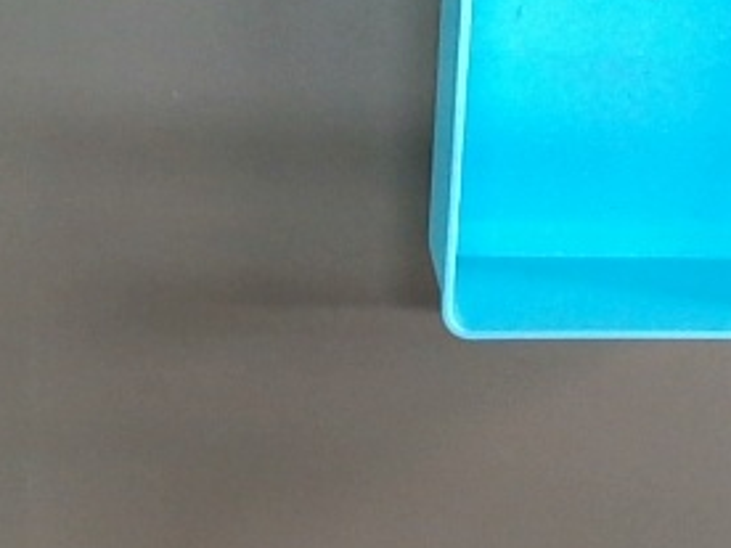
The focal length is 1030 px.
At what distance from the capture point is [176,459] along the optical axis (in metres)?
0.618

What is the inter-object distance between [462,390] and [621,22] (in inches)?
8.93

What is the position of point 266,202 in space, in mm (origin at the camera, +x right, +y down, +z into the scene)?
(-57, -40, 574)

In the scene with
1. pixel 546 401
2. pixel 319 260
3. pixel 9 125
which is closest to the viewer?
pixel 9 125

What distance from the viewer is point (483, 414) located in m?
0.629

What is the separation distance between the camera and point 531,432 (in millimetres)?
636

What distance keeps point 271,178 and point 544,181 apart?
15.2 cm

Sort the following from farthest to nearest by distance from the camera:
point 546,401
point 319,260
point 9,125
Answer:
point 546,401
point 319,260
point 9,125

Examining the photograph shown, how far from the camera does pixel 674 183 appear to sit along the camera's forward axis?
0.594 metres

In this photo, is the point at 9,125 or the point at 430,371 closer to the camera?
the point at 9,125

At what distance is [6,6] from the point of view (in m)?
0.525

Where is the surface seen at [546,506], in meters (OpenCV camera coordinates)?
(0.109, 0.142, 0.653)

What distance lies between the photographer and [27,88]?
1.769 ft

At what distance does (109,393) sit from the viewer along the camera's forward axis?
1.969ft

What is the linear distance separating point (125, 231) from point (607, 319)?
261mm

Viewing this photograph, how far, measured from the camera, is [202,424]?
613 mm

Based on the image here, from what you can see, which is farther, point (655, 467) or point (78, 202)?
point (655, 467)

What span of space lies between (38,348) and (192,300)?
0.096 meters

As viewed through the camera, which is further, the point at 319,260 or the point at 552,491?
the point at 552,491

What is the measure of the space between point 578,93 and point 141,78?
0.782 feet

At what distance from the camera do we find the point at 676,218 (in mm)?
601

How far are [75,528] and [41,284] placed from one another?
0.160 m

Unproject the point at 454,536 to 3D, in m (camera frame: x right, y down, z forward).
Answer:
(0.053, 0.161, 0.653)
